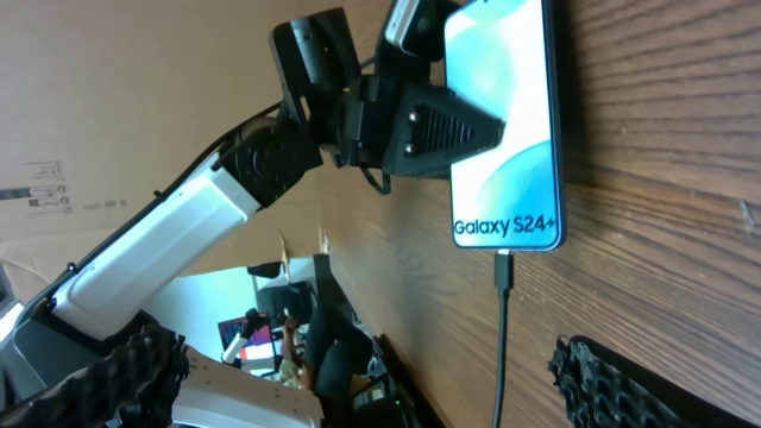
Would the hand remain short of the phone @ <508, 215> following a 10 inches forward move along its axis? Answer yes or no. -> no
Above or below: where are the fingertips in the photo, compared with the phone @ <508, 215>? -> below
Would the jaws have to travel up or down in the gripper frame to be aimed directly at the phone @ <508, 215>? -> down
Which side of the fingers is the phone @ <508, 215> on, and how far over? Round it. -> right by 3 inches
